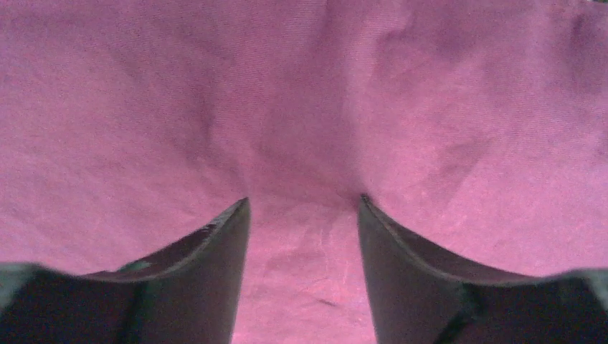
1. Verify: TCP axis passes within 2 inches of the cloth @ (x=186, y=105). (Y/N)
N
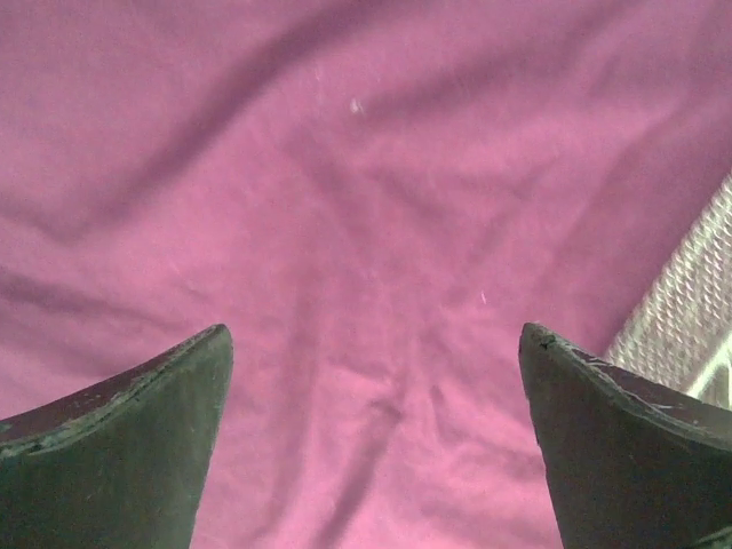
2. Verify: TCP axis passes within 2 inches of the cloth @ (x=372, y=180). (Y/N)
Y
